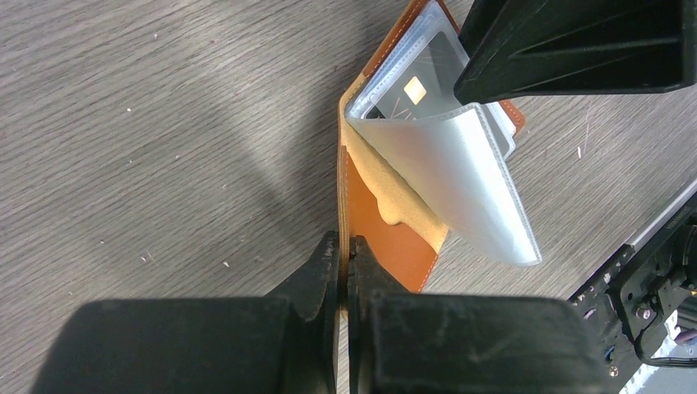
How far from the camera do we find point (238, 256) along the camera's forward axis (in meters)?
0.168

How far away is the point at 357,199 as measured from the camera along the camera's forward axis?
0.497 feet

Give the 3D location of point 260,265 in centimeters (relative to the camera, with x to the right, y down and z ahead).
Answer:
(-4.3, 3.2, 17.3)

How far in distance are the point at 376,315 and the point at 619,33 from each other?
0.129 m

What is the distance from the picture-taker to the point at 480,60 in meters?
0.138

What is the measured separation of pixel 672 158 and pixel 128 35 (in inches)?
15.99

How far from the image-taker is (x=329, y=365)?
6.3 centimetres

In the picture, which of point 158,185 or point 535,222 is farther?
point 535,222

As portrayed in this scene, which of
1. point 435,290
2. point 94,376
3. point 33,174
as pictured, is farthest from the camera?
point 435,290

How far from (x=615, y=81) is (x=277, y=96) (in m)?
0.136

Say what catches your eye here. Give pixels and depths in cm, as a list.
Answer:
- card holder [394,247]: 17.2 cm
- table [164,123]: 15.1 cm

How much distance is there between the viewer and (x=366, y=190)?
6.22 inches

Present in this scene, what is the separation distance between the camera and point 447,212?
16.2 cm

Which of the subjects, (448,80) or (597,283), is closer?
(448,80)

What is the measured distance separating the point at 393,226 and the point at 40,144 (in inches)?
5.85

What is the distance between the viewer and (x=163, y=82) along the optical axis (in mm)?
149

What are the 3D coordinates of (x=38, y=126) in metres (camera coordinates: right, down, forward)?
(-0.118, -0.028, 0.134)

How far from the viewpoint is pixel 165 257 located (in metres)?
0.156
